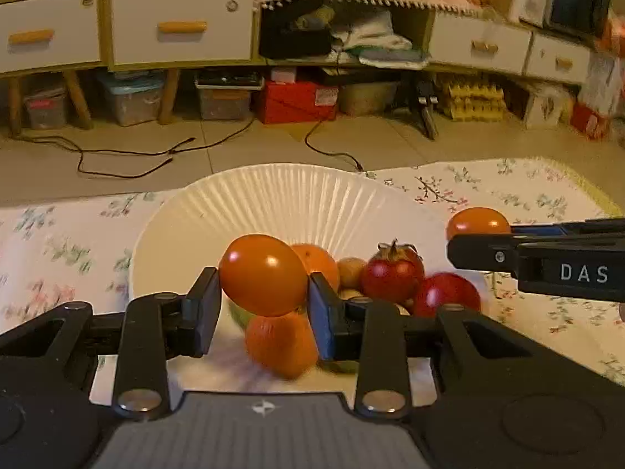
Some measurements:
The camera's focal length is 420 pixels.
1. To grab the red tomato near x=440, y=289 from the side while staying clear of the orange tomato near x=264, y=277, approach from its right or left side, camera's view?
Right
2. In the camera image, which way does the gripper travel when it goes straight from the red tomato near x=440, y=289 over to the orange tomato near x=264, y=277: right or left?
Left
